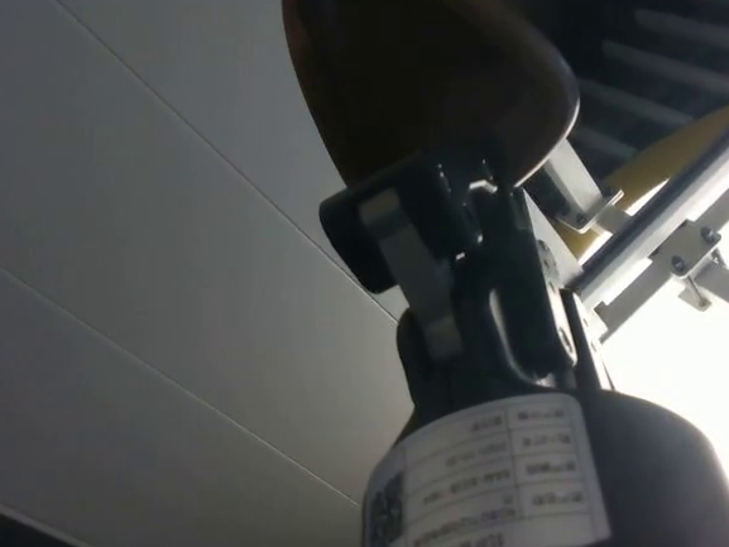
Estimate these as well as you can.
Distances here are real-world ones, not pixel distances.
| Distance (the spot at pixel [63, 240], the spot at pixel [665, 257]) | 1.20m |
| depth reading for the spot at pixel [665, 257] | 1.65m |
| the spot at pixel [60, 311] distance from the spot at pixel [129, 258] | 0.15m |
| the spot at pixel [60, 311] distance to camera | 1.39m |
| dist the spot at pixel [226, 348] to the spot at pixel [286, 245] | 0.24m |
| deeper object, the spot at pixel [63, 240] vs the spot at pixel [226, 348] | the spot at pixel [226, 348] |
